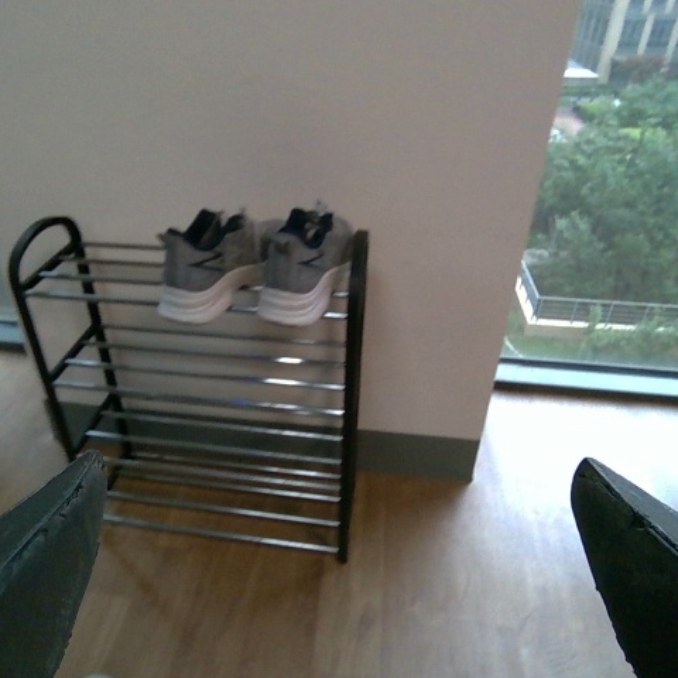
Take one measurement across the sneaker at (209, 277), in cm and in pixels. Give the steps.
Actual size ≈ 12.7 cm
Opposite edges: (209, 320), (211, 213)
Size in pixels = √((211 − 209)² + (320 − 213)²) = 107 px
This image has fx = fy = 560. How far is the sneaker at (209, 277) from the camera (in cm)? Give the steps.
Distance from the camera = focal length × actual size ÷ size in pixels = 560 × 12.7 ÷ 107 = 66.5 cm
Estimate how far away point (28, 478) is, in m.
1.185
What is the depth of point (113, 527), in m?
1.057
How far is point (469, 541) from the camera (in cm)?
101.8
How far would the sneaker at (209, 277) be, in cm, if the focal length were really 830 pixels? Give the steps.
Distance from the camera = focal length × actual size ÷ size in pixels = 830 × 12.7 ÷ 107 = 98.5 cm
